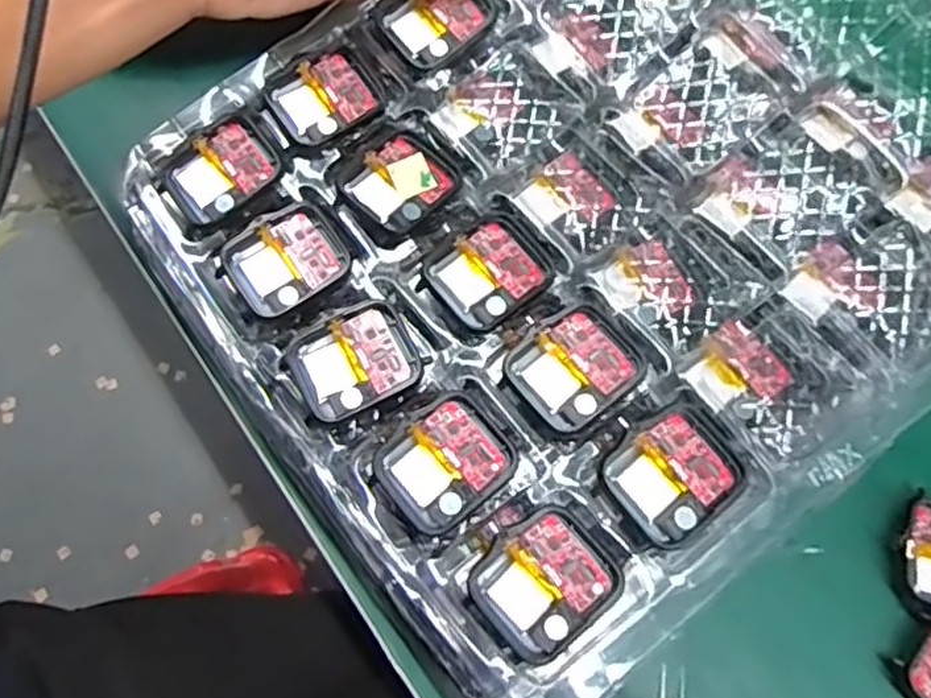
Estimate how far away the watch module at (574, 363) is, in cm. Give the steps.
Endpoints: (530, 405), (615, 332)
Actual size ≈ 3.9 cm
Apparent size = √((615 - 530)² + (405 - 332)²) = 112 px
Focal length ≈ 740 px
Distance from the camera = focal length × actual size / apparent size = 740 × 3.9 / 112 = 25.8 cm
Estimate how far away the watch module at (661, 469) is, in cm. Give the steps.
Endpoints: (629, 435), (704, 522)
Actual size ≈ 3.8 cm
Apparent size = √((704 - 629)² + (522 - 435)²) = 115 px
Distance from the camera = focal length × actual size / apparent size = 740 × 3.8 / 115 = 24.5 cm
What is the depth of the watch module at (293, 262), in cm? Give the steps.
Endpoints: (238, 291), (333, 229)
Actual size ≈ 4.3 cm
Apparent size = √((333 - 238)² + (291 - 229)²) = 113 px
Distance from the camera = focal length × actual size / apparent size = 740 × 4.3 / 113 = 28.2 cm
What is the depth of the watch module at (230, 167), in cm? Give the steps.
Endpoints: (179, 207), (262, 138)
Actual size ≈ 4.2 cm
Apparent size = √((262 - 179)² + (207 - 138)²) = 108 px
Distance from the camera = focal length × actual size / apparent size = 740 × 4.2 / 108 = 28.8 cm
